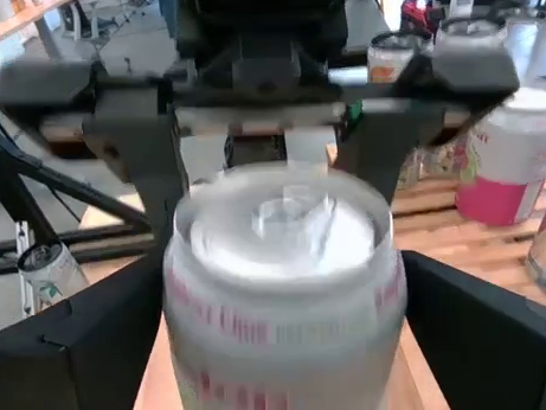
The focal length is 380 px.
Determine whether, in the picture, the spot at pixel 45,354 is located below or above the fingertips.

below

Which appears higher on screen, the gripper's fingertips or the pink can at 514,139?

the pink can at 514,139

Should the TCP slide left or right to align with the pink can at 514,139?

right

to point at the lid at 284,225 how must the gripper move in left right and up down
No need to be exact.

left 1 mm and up 15 mm

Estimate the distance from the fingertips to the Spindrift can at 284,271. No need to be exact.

roughly 25 mm

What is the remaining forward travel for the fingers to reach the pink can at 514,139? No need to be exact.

roughly 199 mm

